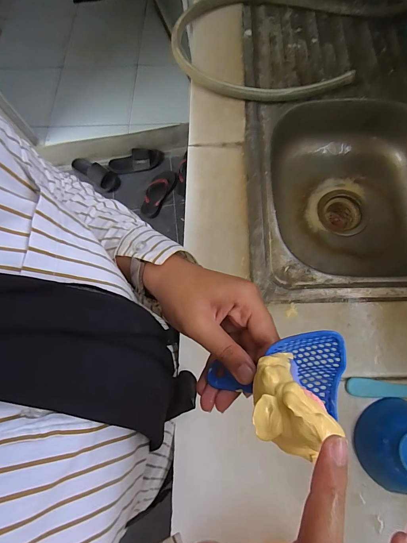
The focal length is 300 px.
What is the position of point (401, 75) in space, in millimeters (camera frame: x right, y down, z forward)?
(374, -363, 522)

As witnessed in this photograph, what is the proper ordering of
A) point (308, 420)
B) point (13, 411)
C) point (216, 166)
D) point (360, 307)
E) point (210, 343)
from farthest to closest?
1. point (216, 166)
2. point (360, 307)
3. point (210, 343)
4. point (13, 411)
5. point (308, 420)

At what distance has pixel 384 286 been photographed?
41.0 centimetres

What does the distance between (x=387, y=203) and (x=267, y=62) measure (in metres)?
0.368

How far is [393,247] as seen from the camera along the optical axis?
1.751 ft

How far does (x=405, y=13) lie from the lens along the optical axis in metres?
0.562

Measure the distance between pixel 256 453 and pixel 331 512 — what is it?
0.286m

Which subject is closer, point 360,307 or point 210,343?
point 210,343

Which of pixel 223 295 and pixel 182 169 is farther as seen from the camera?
pixel 182 169

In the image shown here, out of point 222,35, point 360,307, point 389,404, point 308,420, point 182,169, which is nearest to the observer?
point 308,420

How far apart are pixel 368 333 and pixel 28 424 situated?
39.5cm

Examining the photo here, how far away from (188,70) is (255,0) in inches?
9.03

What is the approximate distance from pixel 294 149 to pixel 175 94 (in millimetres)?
1295

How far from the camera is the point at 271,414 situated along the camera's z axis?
15.0cm

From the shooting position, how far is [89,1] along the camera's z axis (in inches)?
67.15

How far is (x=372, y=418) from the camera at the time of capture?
35.1cm

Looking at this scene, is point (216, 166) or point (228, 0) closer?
point (216, 166)

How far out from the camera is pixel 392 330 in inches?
15.20

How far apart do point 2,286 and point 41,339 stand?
3.2 cm

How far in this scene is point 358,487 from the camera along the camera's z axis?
33.1cm

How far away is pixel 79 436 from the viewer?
0.173 metres

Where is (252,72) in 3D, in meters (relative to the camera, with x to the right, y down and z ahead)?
(0.105, -0.389, 0.588)

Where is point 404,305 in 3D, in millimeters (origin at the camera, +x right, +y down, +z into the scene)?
(295, 51, 395)
